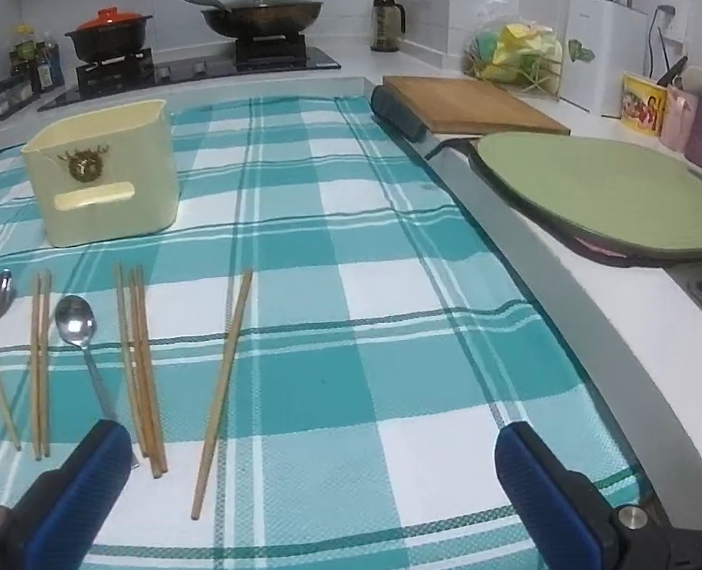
the tablecloth @ (391, 298) camera depth (centimeters): 36.3
measured depth of the spot at (176, 332) (centimeters): 32.5
the spot at (442, 350) observed depth (centimeters): 31.5
the spot at (451, 202) distance from the tablecloth @ (391, 298) (centimeters): 19.3
camera proximity the spot at (451, 202) vs the spot at (624, 311): spot at (624, 311)
range to the spot at (677, 377) (centimeters): 21.3
